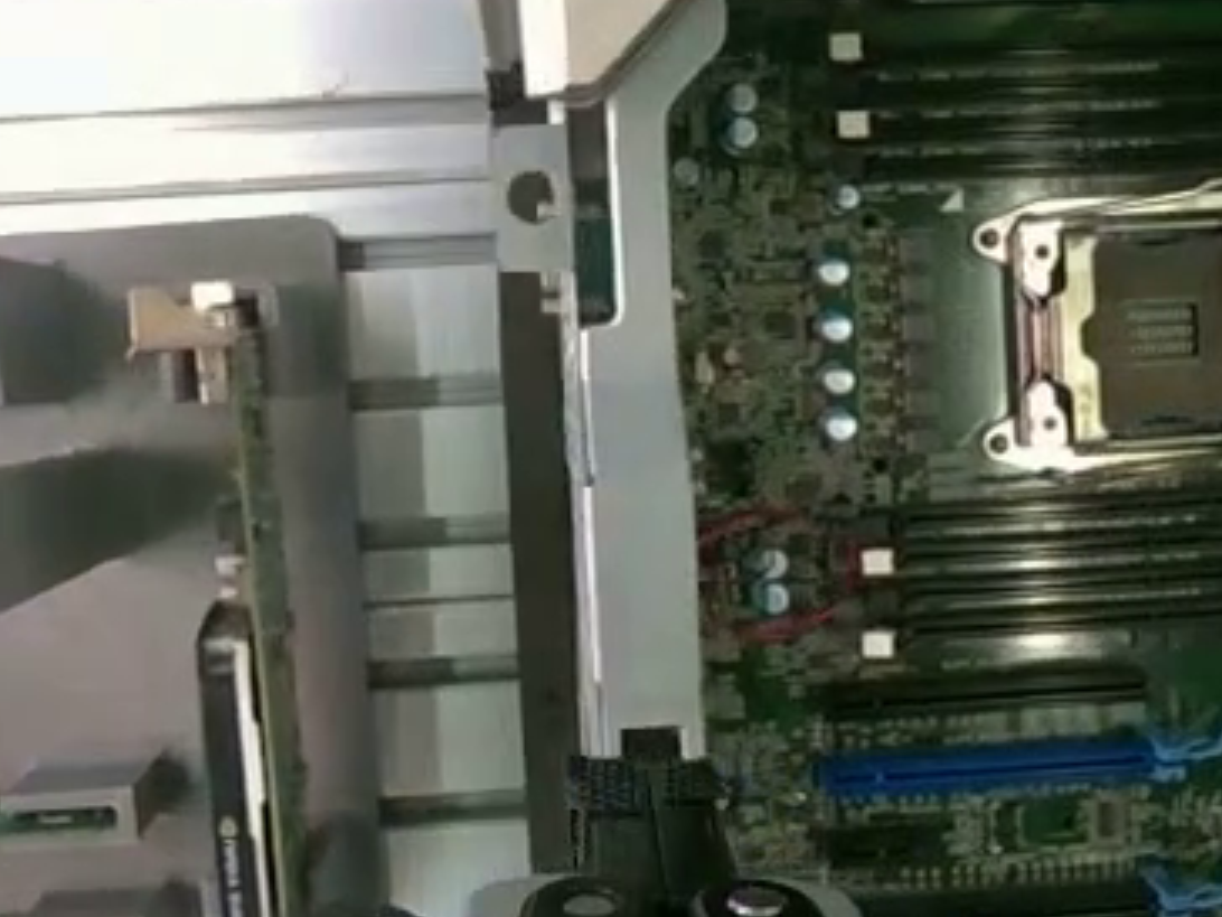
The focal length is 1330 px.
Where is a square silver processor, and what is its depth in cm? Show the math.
Location: (1163, 310)
Endpoints: (1155, 195), (1164, 463)
Apparent span = sqrt((1164 - 1155)**2 + (463 - 195)**2) = 268 px
True span ~ 7.3 cm
Depth = focal length * true span / apparent span = 1330 * 7.3 / 268 = 36.2 cm
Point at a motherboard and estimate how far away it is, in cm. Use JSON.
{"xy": [1169, 381], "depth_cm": 36.1}
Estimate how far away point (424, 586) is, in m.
0.377
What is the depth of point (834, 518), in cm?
36.0
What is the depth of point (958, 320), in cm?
36.0
